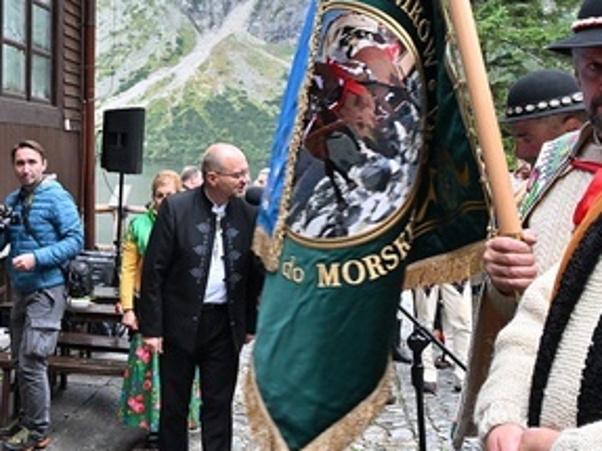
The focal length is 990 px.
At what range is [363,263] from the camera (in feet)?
9.35

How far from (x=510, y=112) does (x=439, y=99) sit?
1.61 metres

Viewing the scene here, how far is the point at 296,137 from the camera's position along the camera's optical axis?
2927 millimetres

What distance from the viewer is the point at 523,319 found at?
2.38 m

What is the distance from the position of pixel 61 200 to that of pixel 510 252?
4.45 m

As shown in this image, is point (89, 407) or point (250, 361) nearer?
point (250, 361)

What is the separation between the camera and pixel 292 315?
2.91 meters

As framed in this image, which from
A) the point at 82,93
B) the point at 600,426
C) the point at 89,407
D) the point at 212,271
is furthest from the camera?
the point at 82,93

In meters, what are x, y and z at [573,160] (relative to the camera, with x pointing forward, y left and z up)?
(3.16, -0.80, 0.20)

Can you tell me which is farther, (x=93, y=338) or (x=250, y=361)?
(x=93, y=338)

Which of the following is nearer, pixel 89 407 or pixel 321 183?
pixel 321 183

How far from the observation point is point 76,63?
1046cm

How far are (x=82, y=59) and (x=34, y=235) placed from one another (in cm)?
473

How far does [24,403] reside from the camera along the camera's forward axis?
625 centimetres

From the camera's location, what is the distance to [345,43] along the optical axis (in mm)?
2878

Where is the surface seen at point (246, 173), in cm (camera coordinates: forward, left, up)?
(569, 32, 30)

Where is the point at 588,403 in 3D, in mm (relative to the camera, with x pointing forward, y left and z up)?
(1975, -514, -323)

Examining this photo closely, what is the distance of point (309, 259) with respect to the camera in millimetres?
2875

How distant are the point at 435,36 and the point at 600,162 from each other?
621 millimetres

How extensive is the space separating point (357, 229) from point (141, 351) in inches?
151

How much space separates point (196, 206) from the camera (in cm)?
552

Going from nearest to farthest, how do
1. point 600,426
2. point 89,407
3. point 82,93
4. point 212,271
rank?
1. point 600,426
2. point 212,271
3. point 89,407
4. point 82,93

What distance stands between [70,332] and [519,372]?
608cm
